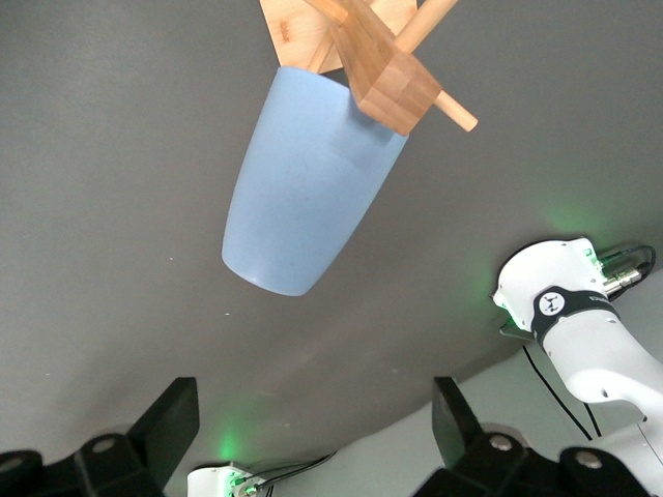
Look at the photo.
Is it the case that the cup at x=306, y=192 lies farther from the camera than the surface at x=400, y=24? no
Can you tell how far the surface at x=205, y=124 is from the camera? 49.9 cm
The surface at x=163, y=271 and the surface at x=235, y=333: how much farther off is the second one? 10.9 cm
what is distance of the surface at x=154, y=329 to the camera 73.6 cm
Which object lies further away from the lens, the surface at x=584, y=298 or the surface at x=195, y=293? the surface at x=195, y=293
